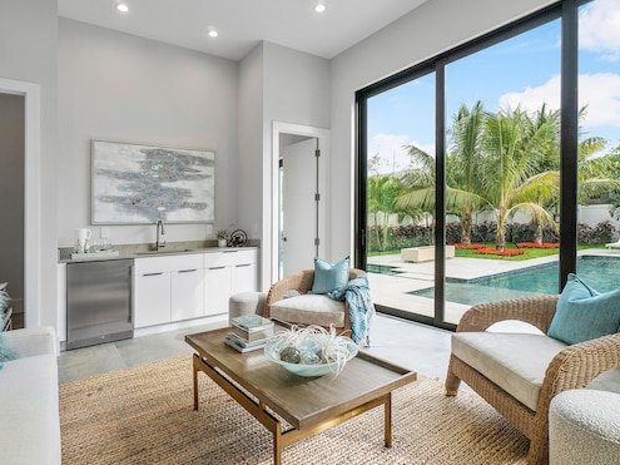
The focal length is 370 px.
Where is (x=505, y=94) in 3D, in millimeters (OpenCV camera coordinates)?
(1673, -1188, 3263)

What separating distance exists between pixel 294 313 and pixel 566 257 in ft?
6.73

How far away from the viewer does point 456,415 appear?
2191mm

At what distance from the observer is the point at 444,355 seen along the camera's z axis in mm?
3111

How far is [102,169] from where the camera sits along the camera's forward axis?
12.5ft

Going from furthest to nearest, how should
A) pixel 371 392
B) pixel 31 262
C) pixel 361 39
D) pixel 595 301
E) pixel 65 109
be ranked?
pixel 361 39, pixel 65 109, pixel 31 262, pixel 595 301, pixel 371 392

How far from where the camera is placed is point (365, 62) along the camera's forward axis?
4.35m

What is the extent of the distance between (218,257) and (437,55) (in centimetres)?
307

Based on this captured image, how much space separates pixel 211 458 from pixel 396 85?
393 cm

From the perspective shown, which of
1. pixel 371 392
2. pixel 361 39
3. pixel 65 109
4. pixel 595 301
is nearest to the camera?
pixel 371 392

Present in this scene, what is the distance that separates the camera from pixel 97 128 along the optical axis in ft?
12.5

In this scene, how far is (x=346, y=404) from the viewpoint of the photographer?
1.51 metres

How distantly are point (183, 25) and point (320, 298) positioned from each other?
323 cm

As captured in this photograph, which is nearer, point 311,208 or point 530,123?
point 530,123

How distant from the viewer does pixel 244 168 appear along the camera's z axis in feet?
15.2

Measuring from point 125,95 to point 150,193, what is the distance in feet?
3.63

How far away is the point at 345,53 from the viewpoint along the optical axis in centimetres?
464

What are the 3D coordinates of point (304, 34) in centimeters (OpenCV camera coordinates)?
(-6, -226, 418)

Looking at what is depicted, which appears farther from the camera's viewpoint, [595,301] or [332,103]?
[332,103]

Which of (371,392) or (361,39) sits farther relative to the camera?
(361,39)

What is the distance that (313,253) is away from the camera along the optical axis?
16.1ft

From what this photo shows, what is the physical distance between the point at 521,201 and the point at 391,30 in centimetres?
227

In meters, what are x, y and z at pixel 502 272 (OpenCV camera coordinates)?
(1.67, 0.35, 3.34)
